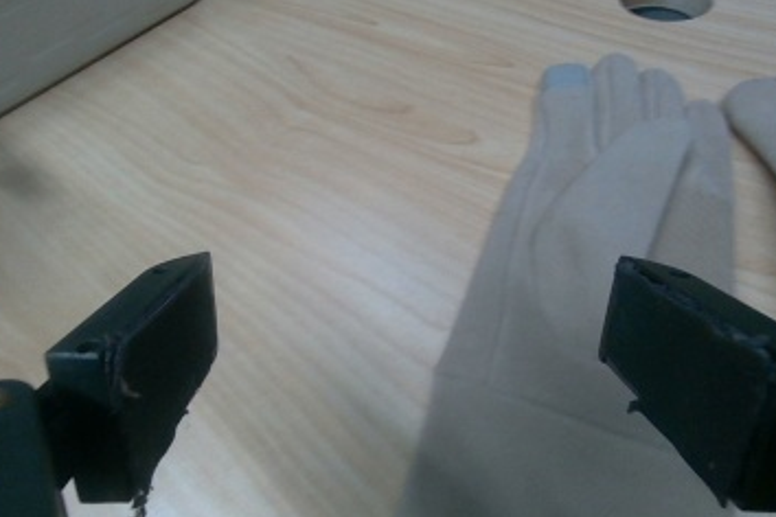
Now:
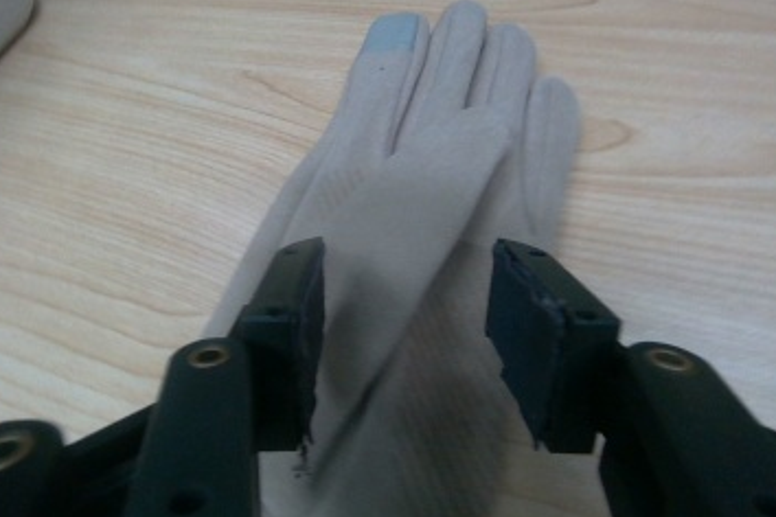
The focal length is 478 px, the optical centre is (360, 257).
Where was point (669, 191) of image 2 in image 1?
[474, 173]
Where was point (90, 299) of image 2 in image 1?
[154, 144]
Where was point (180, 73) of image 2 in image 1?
[257, 49]
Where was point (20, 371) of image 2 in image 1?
[107, 166]
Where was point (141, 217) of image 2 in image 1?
[197, 114]
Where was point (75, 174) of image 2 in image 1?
[176, 85]
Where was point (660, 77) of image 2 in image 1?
[517, 116]
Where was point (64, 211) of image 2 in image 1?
[162, 102]
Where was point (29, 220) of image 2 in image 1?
[144, 101]
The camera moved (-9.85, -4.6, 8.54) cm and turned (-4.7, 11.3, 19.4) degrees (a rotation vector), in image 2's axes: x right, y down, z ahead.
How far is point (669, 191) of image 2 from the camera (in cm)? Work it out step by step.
Match in image 1: (474, 173)
Lens distortion: small
Corrected for the turn = (474, 173) rotated by (4.7, -11.3, -19.4) degrees = (340, 117)
Parallax in x = 340 - 669 = -329 px
Pixels from centre = 340 - 360 = -20 px
Depth = (focal length * move right - pixels from centre * move ahead) / parallax = (478 * (-9.85) - (-20) * 8.54) / (-329) = (-4708.3 - (-170.8)) / (-329) = -4537.5 / (-329) = 13.8 cm
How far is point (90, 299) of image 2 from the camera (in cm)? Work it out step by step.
Match in image 1: (154, 144)
Lens distortion: small
Corrected for the turn = (154, 144) rotated by (4.7, -11.3, -19.4) degrees = (-12, 189)
Parallax in y = 189 - 299 = -110 px
Pixels from centre = 189 - 257 = -68 px
Depth = (focal length * move down - pixels from centre * move ahead) / parallax = (478 * (-4.6) - (-68) * 8.54) / (-110) = (-2198.8 - (-580.72)) / (-110) = -1618.08 / (-110) = 14.7 cm
